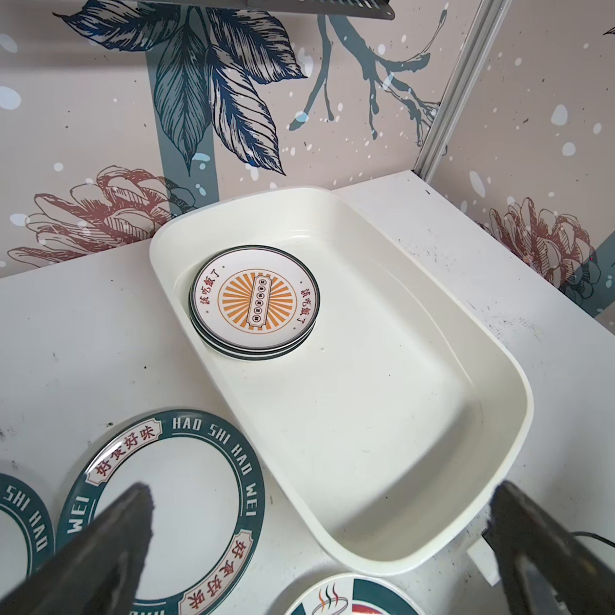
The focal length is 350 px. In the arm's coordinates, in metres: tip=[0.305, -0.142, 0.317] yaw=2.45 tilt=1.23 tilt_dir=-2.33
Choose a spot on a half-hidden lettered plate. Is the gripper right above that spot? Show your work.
Half-hidden lettered plate: pixel (180, 451)
Where the gripper would land: (256, 605)
Offset right in the image ≈ -0.095 m
Offset up in the image ≈ 0.119 m
Image right, in the arm's axes = (cos(yaw), sin(yaw)) = (cos(2.45), sin(2.45)) = (-0.770, 0.638)
Image up, in the arm's axes = (-sin(yaw), cos(yaw)) = (-0.638, -0.770)
Move = offset right · image right + offset up · image up = -0.095 · (-0.770, 0.638) + 0.119 · (-0.638, -0.770) = (-0.003, -0.152) m
New position = tip + move = (0.305, -0.142) + (-0.003, -0.152) = (0.302, -0.294) m
Length of the move = √((-0.003)² + (-0.152)²) = 0.152 m
Lined up (within 0.02 m)? 0.152 ≥ 0.02, so no
